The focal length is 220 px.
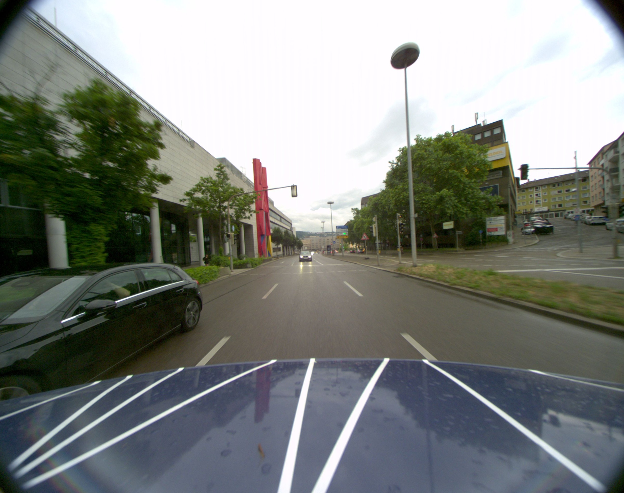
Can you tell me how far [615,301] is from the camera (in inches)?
193

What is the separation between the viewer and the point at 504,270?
11.4 metres

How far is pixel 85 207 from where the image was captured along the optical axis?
7.76 metres

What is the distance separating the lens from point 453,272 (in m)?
10.0

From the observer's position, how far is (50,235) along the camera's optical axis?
12.1 meters

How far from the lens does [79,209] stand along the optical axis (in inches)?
313

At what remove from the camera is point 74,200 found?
24.8 ft

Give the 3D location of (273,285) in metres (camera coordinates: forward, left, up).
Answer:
(10.07, 1.83, -1.69)

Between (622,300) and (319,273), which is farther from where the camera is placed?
(319,273)

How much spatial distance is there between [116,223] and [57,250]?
6794 millimetres

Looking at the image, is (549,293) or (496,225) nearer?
(549,293)

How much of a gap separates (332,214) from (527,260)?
3538 centimetres

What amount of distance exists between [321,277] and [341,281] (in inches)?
70.9

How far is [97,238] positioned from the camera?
336 inches

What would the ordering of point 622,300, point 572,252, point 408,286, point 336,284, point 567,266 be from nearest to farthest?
point 622,300 < point 408,286 < point 336,284 < point 567,266 < point 572,252

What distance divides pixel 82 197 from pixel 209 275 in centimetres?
535

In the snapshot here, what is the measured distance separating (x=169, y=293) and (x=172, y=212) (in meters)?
27.2

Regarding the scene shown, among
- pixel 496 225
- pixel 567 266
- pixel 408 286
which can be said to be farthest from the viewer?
pixel 496 225

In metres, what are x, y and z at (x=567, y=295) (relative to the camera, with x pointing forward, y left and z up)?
(5.38, -6.25, -1.15)

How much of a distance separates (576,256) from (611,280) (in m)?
11.8

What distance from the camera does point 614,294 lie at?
210 inches

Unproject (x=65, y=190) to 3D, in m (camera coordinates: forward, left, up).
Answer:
(7.53, 8.51, 2.01)

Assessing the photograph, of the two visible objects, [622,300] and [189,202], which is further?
[189,202]
